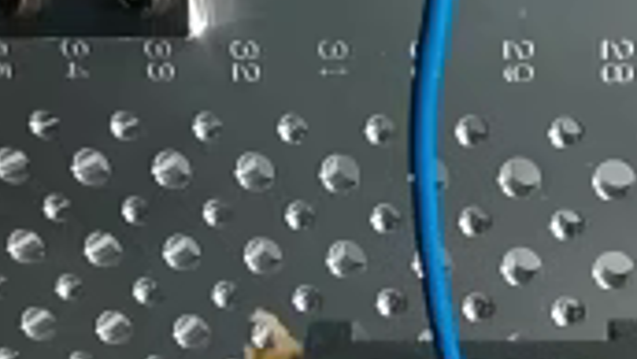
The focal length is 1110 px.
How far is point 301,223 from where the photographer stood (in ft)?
0.829

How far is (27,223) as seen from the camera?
0.902 feet

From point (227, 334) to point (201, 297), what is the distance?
11mm

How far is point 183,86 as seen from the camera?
0.251m

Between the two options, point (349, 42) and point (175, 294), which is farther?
point (175, 294)

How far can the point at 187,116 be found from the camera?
0.831 ft

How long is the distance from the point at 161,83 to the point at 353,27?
0.153ft

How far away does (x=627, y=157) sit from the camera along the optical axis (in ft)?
0.730

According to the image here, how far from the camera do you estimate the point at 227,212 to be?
258mm

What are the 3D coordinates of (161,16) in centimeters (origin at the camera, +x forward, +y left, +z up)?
(24.3, 3.3, 3.4)

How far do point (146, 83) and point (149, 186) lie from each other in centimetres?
2.4

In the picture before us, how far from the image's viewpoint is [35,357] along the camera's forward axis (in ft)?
0.936

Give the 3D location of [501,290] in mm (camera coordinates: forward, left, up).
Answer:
(239, -40, -24)

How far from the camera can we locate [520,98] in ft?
0.744

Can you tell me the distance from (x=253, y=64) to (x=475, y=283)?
0.221 feet

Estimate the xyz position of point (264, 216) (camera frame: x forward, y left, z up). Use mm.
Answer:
(254, 12, -8)

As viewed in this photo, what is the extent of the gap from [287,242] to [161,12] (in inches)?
2.22

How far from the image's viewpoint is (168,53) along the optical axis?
0.250 metres

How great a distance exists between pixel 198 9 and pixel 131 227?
5.5 centimetres
